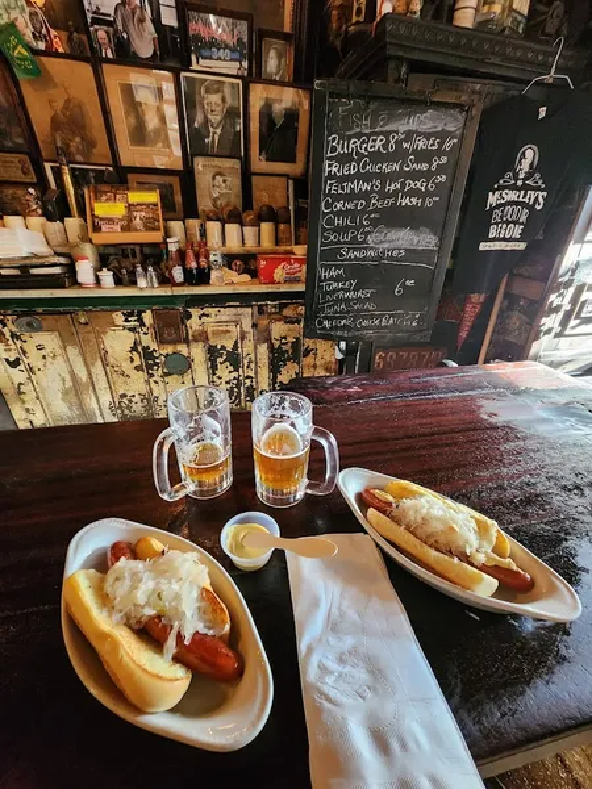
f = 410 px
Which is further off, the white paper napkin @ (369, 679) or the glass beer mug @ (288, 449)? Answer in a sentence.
That would be the glass beer mug.
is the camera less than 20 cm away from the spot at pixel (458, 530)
No
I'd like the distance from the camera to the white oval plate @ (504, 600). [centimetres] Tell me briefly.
Close to 33.1 cm.
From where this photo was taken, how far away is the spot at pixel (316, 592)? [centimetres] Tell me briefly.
Close to 32.9 cm.
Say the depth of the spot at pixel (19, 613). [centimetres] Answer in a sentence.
I'd estimate 31.9 cm.
